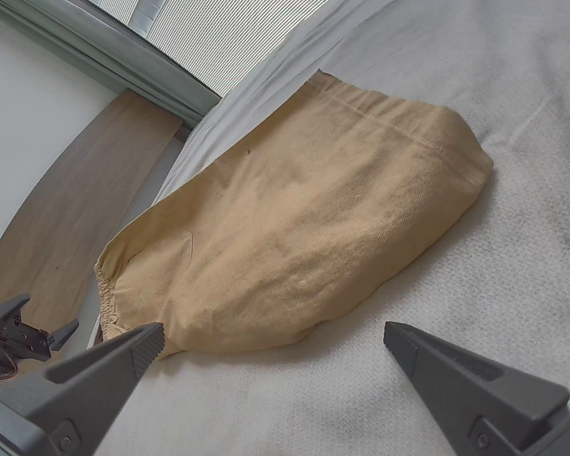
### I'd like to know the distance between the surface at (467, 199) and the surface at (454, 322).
around 5.0 cm

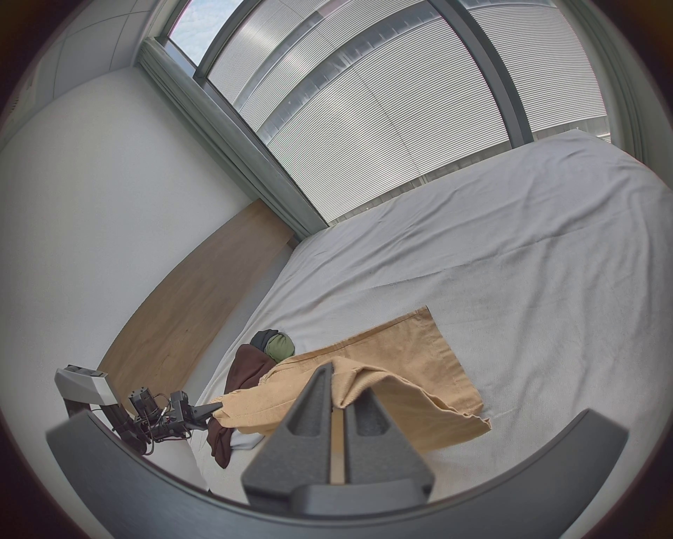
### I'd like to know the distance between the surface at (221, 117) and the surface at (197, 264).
around 95.5 cm

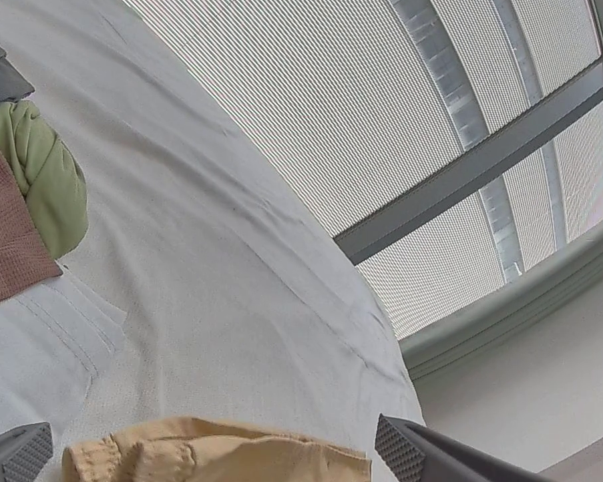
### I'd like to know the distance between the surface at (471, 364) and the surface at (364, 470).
around 188.1 cm

